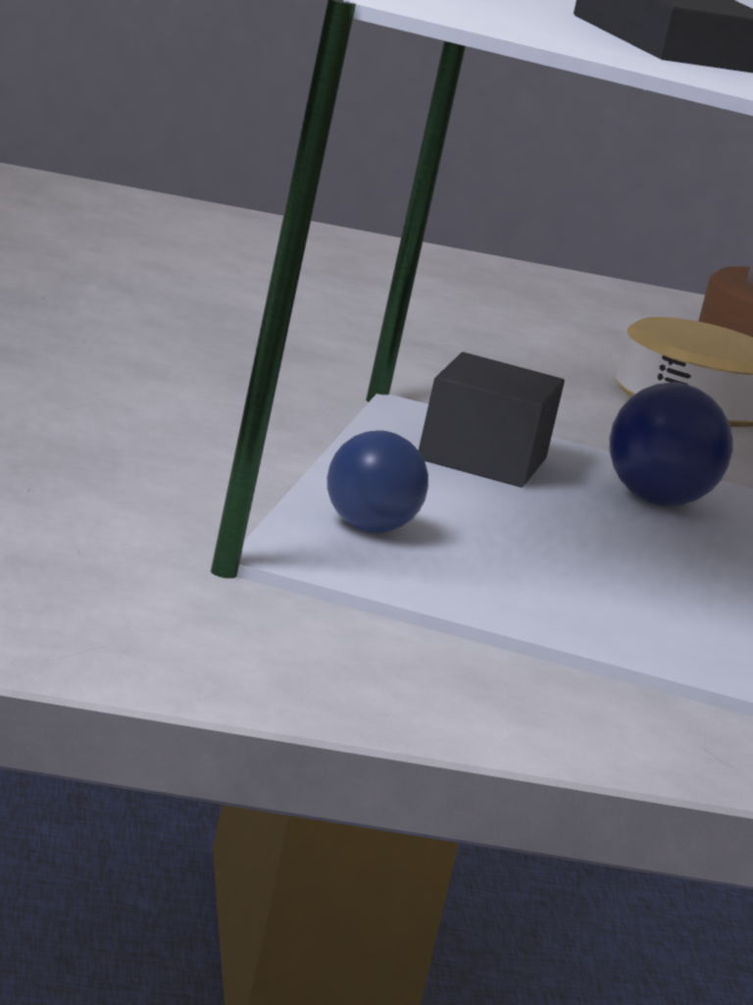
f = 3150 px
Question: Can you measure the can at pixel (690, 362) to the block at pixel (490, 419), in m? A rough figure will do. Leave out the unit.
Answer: 0.2

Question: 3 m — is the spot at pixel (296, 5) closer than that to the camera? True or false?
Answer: false

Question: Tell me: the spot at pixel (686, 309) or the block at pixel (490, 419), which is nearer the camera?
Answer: block at pixel (490, 419)

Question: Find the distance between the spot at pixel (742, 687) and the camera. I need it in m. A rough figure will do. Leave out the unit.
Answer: 1.2

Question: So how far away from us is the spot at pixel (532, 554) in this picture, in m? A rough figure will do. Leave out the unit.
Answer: 1.3

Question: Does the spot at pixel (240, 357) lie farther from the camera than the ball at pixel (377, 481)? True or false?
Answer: true

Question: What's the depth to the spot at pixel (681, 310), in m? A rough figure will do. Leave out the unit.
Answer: 1.9

